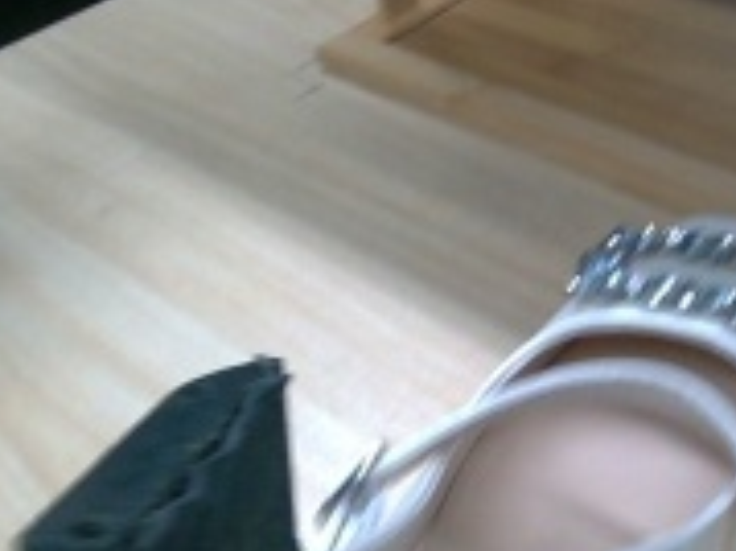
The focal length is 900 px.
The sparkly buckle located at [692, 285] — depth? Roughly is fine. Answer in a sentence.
Along the camera's viewing axis, the sparkly buckle located at [692, 285] is 20 centimeters out.
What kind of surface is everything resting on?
A light wood-grain surface
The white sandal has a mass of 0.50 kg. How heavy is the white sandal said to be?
The white sandal's mass is given as 0.50 kg.
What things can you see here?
A white strappy sandal with shiny silvery decorations, a dark greenish-black object, and part of a wooden item are in view.
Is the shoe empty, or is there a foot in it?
The shoe looks empty.
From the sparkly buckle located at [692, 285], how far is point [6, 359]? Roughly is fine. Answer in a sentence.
The actual distance between the sparkly buckle located at [692, 285] and point [6, 359] is close to 22 centimeters.
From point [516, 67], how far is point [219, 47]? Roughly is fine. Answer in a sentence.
The distance separating point [516, 67] and point [219, 47] is roughly 15 centimeters.
